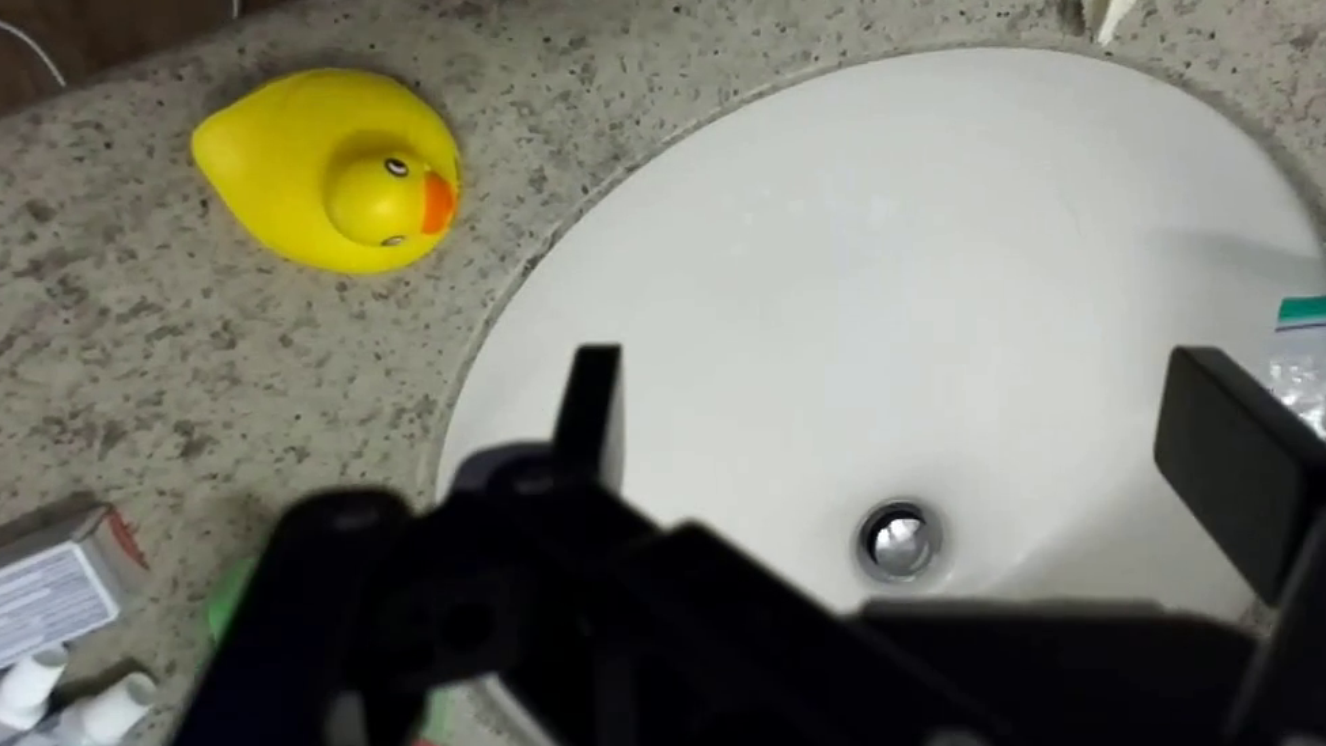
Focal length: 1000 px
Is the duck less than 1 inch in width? no
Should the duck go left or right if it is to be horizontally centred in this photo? right
